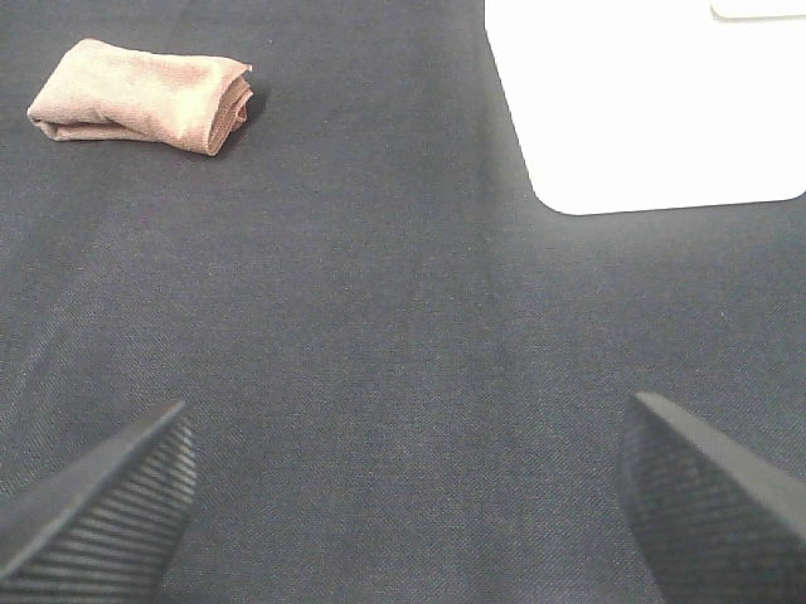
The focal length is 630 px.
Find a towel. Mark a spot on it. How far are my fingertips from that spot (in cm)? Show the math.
Where the fingertips would meet: pixel (404, 444), depth ≈ 12.0 cm
Towel: pixel (140, 97), depth ≈ 51.9 cm
Ahead = object depth - fingertip depth = 51.9 - 12.0 = 39.9 cm
Right of the fingertips ≈ -21.5 cm
Down from the fingertips ≈ -18.1 cm
Straight-line distance = sqrt(ahead^2 + right^2 + down^2) = sqrt(39.9^2 + (-21.5)^2 + (-18.1)^2) = 48.8 cm
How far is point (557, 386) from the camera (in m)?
0.385
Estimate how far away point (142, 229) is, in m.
0.467
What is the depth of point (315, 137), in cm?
53.2
